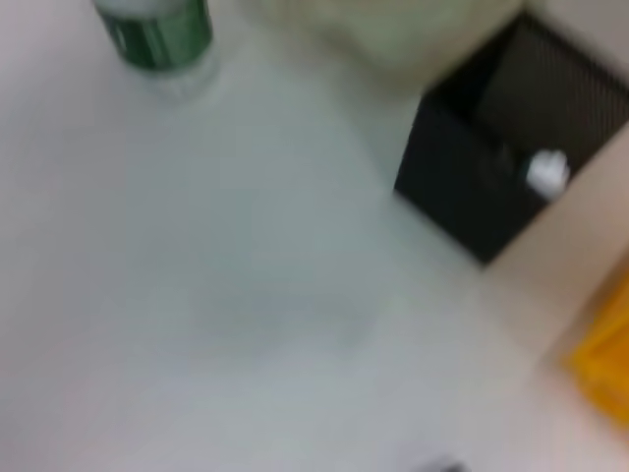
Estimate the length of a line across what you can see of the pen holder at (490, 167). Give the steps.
True size ≈ 11.2 cm
Edge pixels: (425, 213), (581, 52)
Size in the image = √((581 − 425)² + (213 − 52)²) = 224 px
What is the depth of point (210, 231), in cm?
35.3
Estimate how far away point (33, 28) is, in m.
0.405
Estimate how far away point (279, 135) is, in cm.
37.9
